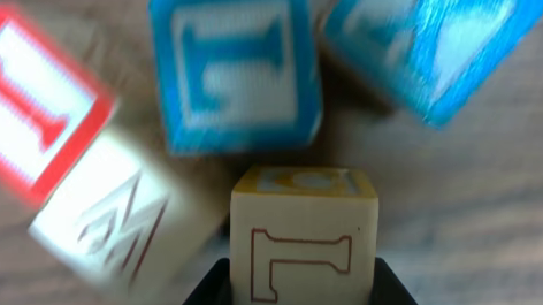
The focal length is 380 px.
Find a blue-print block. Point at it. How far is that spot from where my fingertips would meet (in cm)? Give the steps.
Where the fingertips would meet: at (290, 280), depth ~ 9.5 cm
Blue-print block: at (236, 50), depth ~ 7.0 cm
Ahead = object depth - fingertip depth = 7.0 - 9.5 = -2.5 cm
Right of the fingertips ~ -1.0 cm
Down from the fingertips ~ -5.2 cm
Distance = sqrt(ahead**2 + right**2 + down**2) = sqrt((-2.5)**2 + (-1.0)**2 + (-5.2)**2) = 5.9 cm
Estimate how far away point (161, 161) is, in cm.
7.5
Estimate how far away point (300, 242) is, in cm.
7.5
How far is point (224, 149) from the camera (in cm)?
7.5
